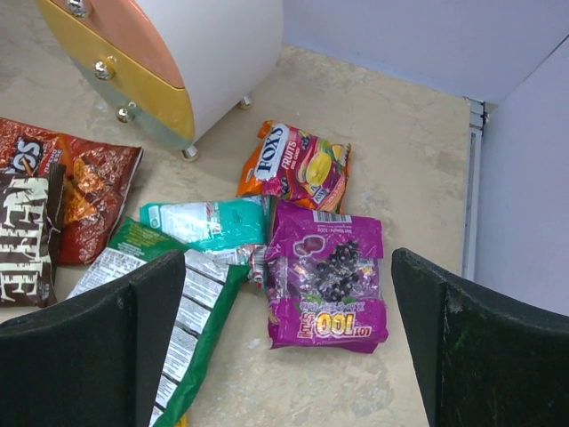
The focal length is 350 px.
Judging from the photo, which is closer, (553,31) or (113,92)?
(113,92)

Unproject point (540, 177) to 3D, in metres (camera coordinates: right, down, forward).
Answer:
(0.338, -0.055, 0.466)

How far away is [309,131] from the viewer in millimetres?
552

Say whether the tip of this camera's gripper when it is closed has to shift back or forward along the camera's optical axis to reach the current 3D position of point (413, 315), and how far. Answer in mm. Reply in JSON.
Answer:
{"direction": "back", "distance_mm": 25}

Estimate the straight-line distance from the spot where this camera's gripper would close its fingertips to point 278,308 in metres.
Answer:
0.249

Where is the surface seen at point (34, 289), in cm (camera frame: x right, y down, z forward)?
(-28.6, 8.0, 38.5)

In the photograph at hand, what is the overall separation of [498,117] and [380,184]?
0.283m

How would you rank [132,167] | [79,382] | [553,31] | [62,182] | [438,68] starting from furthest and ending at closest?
[438,68] > [553,31] > [132,167] > [62,182] > [79,382]

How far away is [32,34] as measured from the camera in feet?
1.832

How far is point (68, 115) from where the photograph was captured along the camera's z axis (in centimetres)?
50.9

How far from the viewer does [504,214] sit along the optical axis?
0.516m

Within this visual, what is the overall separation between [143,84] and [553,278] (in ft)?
1.650

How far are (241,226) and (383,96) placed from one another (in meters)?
0.353

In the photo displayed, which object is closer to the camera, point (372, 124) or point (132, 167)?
point (132, 167)

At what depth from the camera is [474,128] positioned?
0.613m

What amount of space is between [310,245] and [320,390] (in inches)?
6.73

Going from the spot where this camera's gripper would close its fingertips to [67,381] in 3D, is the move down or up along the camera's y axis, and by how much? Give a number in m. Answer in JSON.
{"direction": "down", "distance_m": 0.018}

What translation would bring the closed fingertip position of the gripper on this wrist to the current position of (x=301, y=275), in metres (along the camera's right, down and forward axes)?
(0.014, 0.051, 0.260)

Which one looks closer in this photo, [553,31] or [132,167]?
[132,167]

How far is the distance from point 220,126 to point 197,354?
1.086 feet

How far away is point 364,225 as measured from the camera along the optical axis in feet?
1.407

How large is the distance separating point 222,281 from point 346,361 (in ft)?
0.603

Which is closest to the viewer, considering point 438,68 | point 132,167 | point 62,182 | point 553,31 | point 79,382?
point 79,382

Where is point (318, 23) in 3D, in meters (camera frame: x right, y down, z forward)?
(0.048, -0.331, 0.589)

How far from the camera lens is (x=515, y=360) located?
2.69 inches

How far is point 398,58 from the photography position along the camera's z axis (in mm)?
608

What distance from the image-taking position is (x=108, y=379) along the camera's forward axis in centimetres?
8.7
